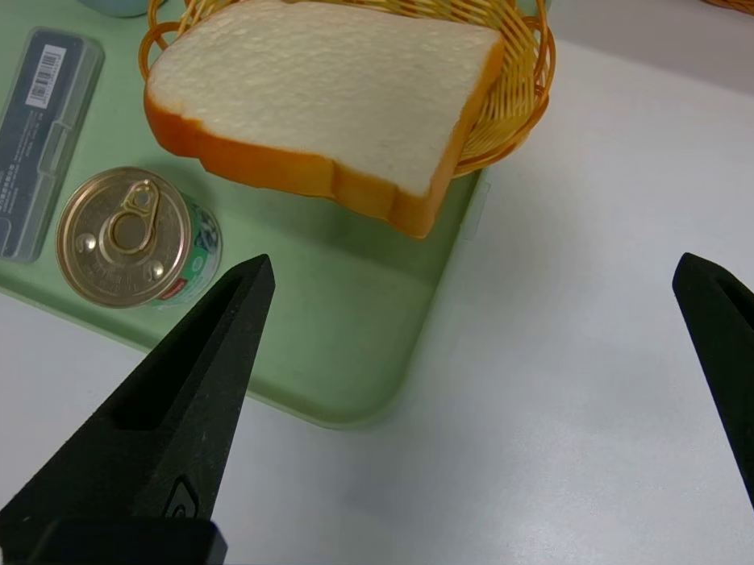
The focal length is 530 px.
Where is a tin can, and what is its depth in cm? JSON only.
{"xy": [137, 236], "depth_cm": 24.2}
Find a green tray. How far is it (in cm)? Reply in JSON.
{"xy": [356, 272], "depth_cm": 26.5}
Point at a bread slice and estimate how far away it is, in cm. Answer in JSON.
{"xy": [316, 95], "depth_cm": 20.1}
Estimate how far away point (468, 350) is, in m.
0.257
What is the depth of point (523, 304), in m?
0.257
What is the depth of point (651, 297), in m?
0.252
